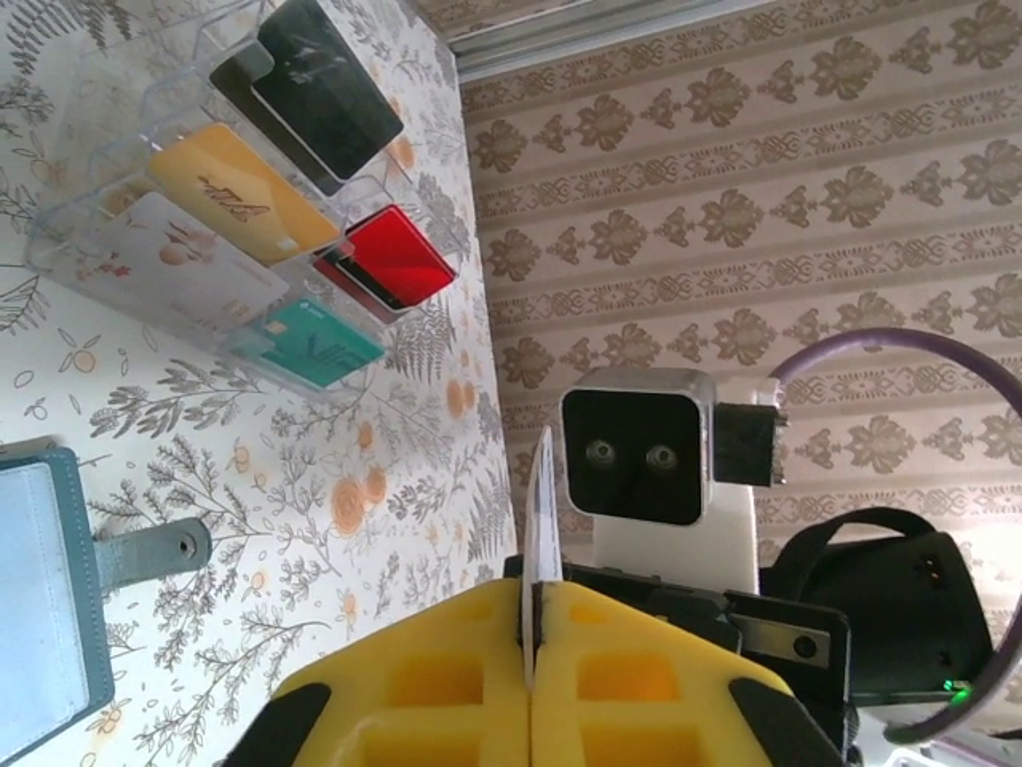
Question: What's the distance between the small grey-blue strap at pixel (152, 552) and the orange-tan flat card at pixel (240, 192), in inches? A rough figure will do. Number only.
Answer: 6

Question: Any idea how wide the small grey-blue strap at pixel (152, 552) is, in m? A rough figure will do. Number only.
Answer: 0.02

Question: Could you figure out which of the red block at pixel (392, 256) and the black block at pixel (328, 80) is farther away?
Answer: red block

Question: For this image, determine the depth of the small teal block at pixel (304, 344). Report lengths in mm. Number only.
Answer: 354

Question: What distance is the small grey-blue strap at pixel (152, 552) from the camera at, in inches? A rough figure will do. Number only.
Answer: 10

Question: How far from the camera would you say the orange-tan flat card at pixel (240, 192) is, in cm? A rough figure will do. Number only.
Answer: 28

